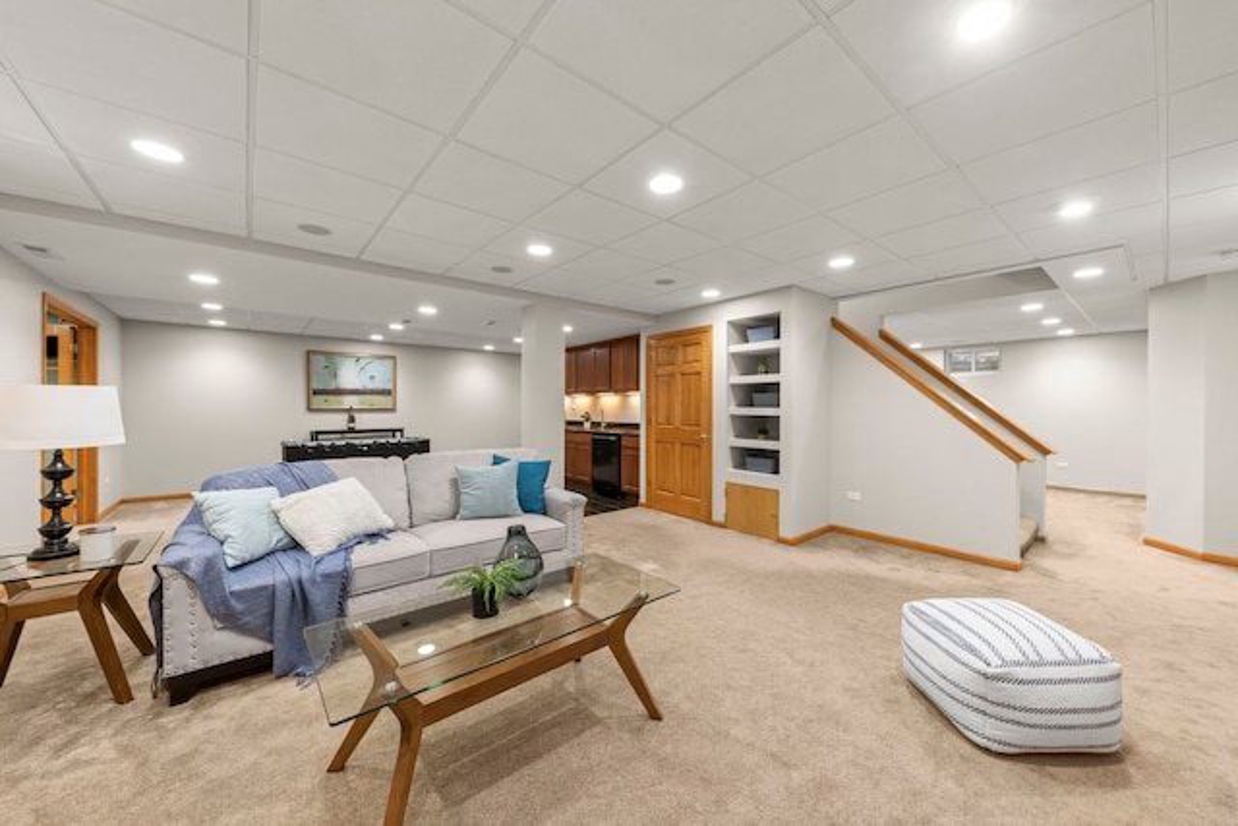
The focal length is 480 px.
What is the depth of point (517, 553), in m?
2.27
